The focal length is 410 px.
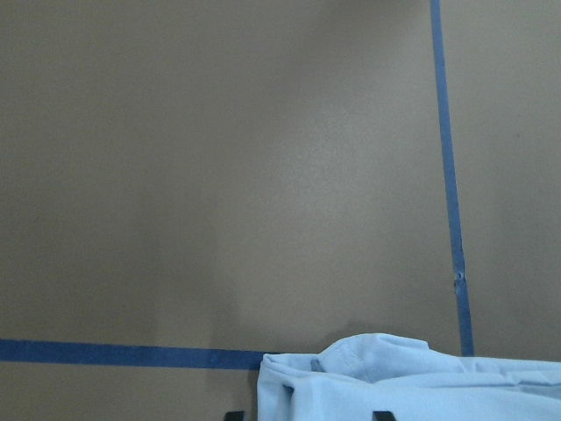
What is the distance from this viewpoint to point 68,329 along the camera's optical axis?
20.4 centimetres

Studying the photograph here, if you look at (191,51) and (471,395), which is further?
(191,51)

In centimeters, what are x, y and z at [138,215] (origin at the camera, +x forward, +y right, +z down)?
(23.2, -8.1, 0.1)

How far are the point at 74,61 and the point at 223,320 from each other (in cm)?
18.0

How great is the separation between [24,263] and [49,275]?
0.014 meters

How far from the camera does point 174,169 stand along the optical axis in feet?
0.812

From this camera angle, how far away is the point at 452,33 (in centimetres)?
36.0

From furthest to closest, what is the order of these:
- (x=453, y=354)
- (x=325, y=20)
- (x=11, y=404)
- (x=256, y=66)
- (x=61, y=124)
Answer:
(x=325, y=20) → (x=256, y=66) → (x=453, y=354) → (x=61, y=124) → (x=11, y=404)

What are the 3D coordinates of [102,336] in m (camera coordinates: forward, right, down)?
(0.208, -0.091, 0.063)

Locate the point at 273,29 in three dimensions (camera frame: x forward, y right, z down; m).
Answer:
(0.304, -0.005, -0.137)

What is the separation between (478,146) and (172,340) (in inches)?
10.71

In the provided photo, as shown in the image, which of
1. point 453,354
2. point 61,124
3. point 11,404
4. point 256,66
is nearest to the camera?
point 11,404

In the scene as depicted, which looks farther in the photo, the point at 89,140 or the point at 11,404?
the point at 89,140

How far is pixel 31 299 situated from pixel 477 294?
275mm

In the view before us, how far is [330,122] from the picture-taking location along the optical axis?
294mm

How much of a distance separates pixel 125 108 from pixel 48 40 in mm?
62

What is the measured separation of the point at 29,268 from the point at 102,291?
1.48 inches

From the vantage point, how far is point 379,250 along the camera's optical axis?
272 millimetres

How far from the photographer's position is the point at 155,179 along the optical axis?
242 mm

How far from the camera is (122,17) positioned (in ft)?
0.878

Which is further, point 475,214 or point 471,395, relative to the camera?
point 475,214

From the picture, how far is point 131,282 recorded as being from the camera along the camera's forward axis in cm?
22.0

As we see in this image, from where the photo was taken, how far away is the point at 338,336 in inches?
9.70
